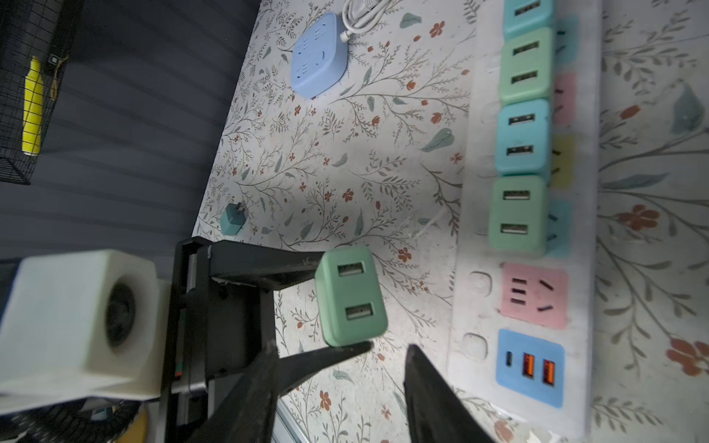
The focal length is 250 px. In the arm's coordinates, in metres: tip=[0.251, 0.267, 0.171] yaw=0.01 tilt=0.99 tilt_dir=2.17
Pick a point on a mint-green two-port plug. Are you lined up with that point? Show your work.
Mint-green two-port plug: at (351, 297)
Spot straight below the gripper: (362, 350)
Gap right in the picture: about -0.003 m
Gap up in the picture: about 0.021 m
Picture right, in the arm's axes = (cos(yaw), sin(yaw)) = (cos(0.01), sin(0.01)) = (1.000, 0.010)
Picture up, in the arm's axes = (-sin(yaw), cos(yaw)) = (-0.010, 1.000)
Move = gap right * picture right + gap up * picture up = -0.003 * (1.000, 0.010) + 0.021 * (-0.010, 1.000) = (-0.003, 0.021) m
Target = tip + move = (0.251, 0.267) + (-0.003, 0.021) = (0.248, 0.288) m
Length of the move = sqrt((-0.003)^2 + 0.021^2) = 0.021 m
Lined up (within 0.02 m)? 0.021 >= 0.02, so no
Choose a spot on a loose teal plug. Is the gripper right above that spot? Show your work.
Loose teal plug: at (232, 224)
Spot straight below the gripper: (362, 350)
Gap right in the picture: about -0.373 m
Gap up in the picture: about 0.144 m
Picture right, in the arm's axes = (cos(yaw), sin(yaw)) = (cos(0.01), sin(0.01)) = (1.000, 0.010)
Picture up, in the arm's axes = (-sin(yaw), cos(yaw)) = (-0.010, 1.000)
Move = gap right * picture right + gap up * picture up = -0.373 * (1.000, 0.010) + 0.144 * (-0.010, 1.000) = (-0.374, 0.140) m
Target = tip + move = (0.251, 0.267) + (-0.374, 0.140) = (-0.123, 0.407) m
Length of the move = sqrt((-0.374)^2 + 0.140^2) = 0.399 m
Lined up (within 0.02 m)? 0.399 >= 0.02, so no
